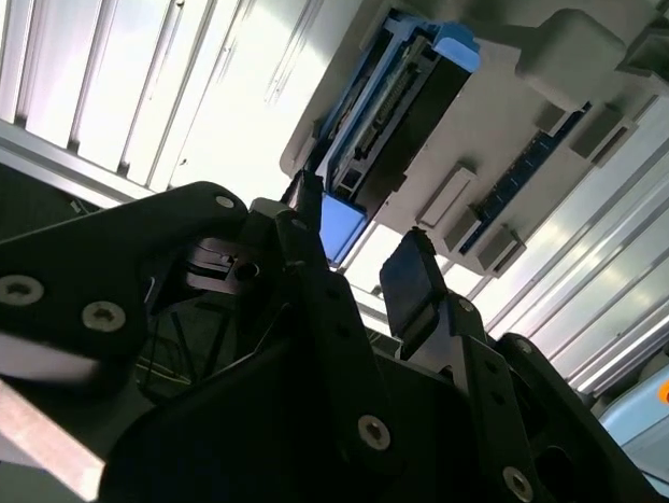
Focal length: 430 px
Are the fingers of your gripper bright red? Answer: No, the fingers of your gripper are black.
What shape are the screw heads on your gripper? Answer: The screw heads are round.
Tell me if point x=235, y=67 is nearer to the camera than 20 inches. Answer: yes
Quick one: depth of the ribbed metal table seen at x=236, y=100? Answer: ~12.2 inches
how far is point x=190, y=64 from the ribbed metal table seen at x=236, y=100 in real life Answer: ~1.5 inches
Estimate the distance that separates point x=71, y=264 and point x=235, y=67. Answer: ~10.5 inches
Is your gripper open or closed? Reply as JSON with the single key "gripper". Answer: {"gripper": "open"}
